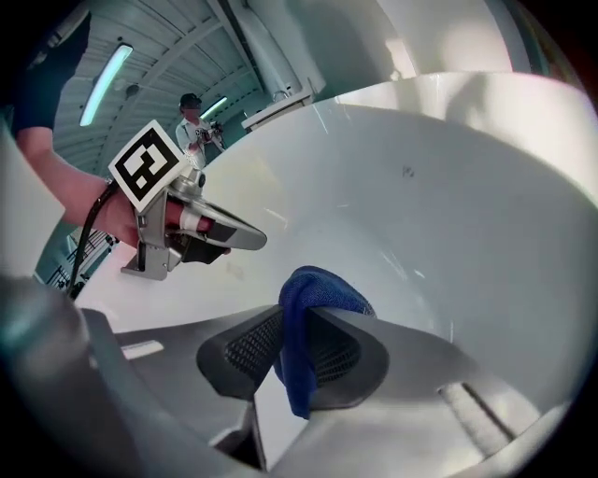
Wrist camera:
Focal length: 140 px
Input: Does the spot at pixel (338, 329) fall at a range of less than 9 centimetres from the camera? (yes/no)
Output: yes
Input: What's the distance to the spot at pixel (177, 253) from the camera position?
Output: Approximately 13.3 centimetres.
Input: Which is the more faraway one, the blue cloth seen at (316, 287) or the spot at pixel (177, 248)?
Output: The more distant is the spot at pixel (177, 248).
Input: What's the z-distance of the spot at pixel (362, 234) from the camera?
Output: About 47.7 centimetres.
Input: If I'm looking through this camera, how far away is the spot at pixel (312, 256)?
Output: Looks like 56.6 centimetres.
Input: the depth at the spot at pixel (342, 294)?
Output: It's roughly 10.1 centimetres from the lens.
